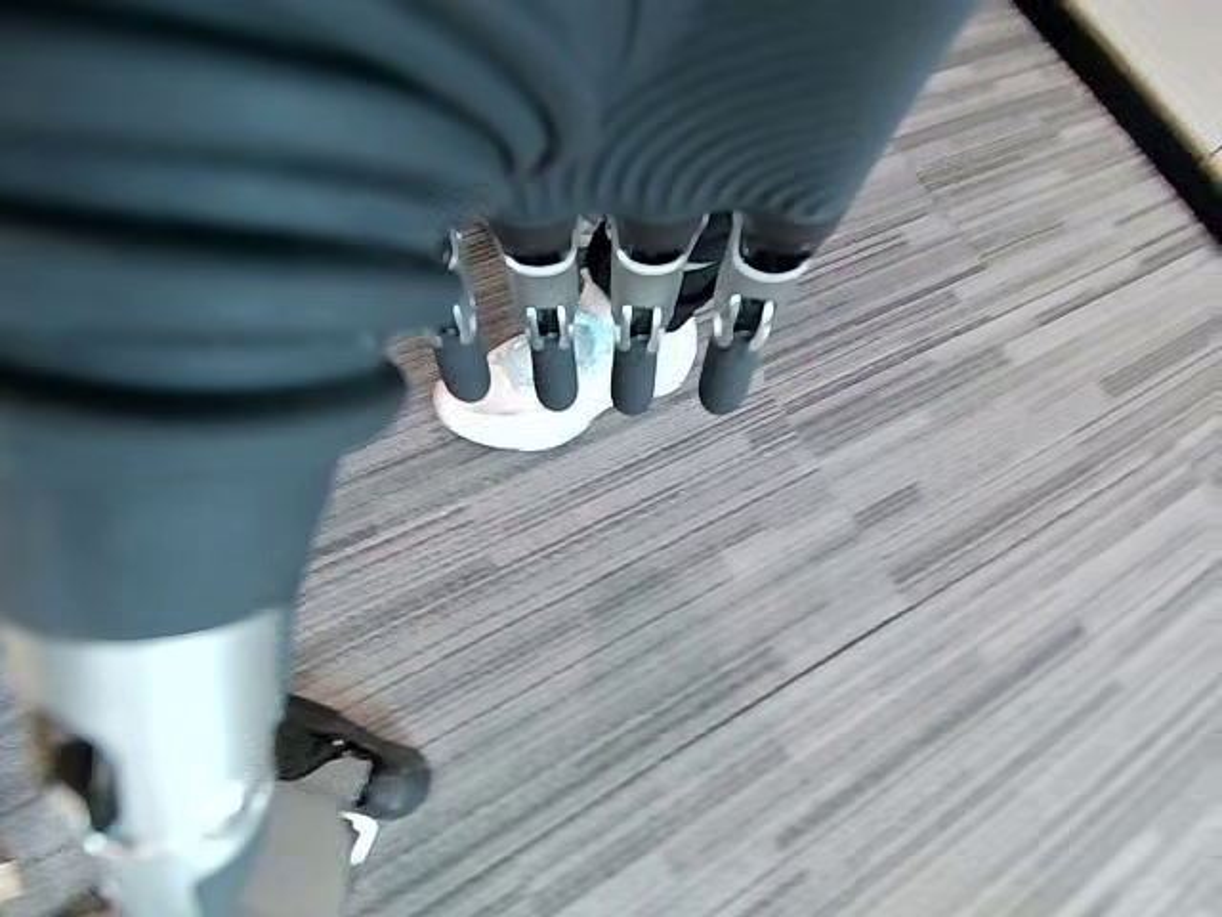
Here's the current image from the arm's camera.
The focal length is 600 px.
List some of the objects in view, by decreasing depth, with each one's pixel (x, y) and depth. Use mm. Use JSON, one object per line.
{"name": "white shoe", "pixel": [512, 415], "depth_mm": 572}
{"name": "black plastic part", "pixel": [312, 734], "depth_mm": 472}
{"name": "black plastic part", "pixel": [554, 367], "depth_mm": 179}
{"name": "black plastic part", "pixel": [632, 379], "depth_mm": 173}
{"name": "black plastic part", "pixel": [726, 373], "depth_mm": 155}
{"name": "black plastic part", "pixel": [464, 369], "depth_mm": 153}
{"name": "black plastic part", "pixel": [648, 241], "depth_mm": 131}

